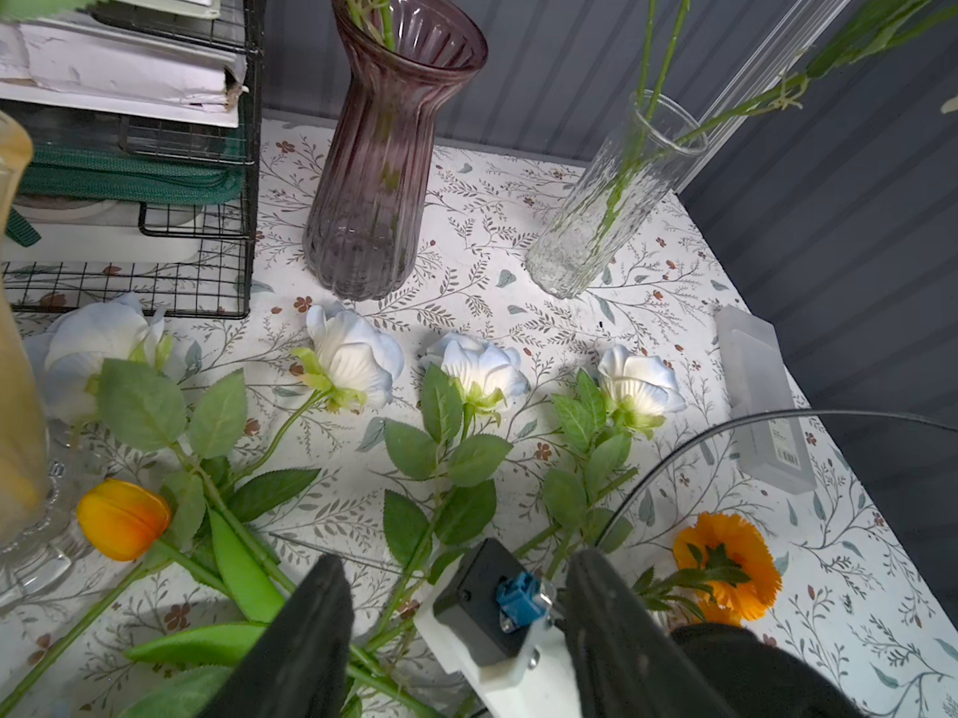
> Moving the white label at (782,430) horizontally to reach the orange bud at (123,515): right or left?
Left.
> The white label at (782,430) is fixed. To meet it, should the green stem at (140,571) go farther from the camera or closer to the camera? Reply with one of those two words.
Farther.
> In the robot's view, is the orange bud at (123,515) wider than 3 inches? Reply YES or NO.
NO.
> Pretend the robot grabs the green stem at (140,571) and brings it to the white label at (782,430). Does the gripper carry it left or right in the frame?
Right.
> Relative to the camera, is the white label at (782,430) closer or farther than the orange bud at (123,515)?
Farther.
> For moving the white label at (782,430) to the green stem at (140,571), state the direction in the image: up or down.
Down.
